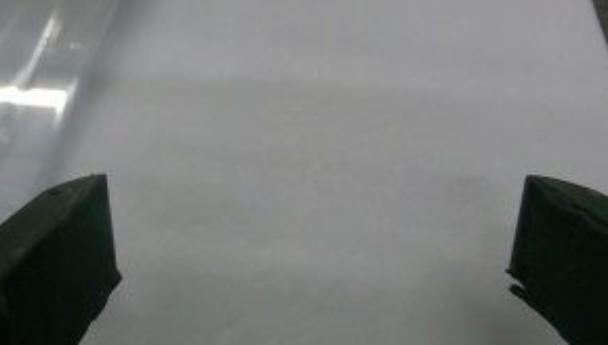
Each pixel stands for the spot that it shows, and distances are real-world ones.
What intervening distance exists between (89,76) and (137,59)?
1.6 cm

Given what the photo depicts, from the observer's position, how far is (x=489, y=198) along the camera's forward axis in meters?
0.130

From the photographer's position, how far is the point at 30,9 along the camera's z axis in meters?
0.158

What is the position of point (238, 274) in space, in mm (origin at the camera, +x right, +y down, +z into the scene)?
(-17, 26, 116)

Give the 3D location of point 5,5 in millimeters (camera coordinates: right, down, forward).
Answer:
(-110, -61, 159)

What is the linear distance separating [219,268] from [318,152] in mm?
43

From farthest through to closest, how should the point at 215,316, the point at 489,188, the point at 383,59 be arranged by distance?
the point at 383,59 > the point at 489,188 > the point at 215,316

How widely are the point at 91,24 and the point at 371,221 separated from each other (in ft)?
0.386

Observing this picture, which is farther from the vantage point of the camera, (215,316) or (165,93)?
(165,93)

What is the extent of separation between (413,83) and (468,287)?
6.5 centimetres

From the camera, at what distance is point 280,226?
122mm

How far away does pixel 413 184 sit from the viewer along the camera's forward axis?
130mm

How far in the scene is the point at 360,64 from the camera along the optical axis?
15.0 cm

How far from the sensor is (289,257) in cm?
11.9

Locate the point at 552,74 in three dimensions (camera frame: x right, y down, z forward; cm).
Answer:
(8.0, -3.2, 15.2)

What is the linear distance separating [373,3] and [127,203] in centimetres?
10.9

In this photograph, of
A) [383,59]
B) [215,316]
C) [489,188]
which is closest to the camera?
[215,316]

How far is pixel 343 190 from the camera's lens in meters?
0.127

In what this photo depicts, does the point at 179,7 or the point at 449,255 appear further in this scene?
the point at 179,7

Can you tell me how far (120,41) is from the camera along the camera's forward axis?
5.99 inches

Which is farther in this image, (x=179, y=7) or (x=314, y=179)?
(x=179, y=7)

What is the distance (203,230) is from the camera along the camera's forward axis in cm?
12.1

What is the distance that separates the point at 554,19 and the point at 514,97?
0.041 metres
